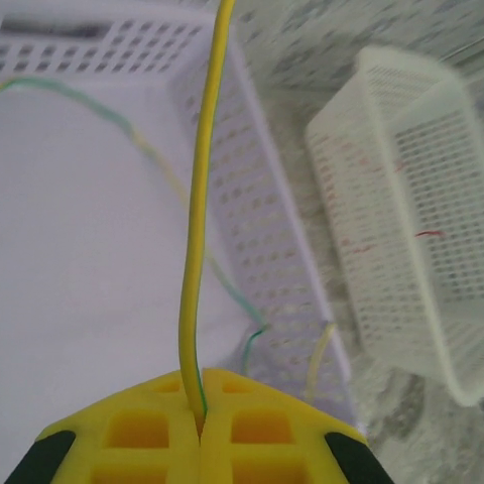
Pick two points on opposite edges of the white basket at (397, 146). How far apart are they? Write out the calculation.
True span ≈ 34.0 cm
Edges: (371, 47), (470, 403)
Span in the image = √((470 − 371)² + (403 − 47)²) = 370 px
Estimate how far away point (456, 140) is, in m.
0.51
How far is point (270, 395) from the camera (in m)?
0.08
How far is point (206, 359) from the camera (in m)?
0.32
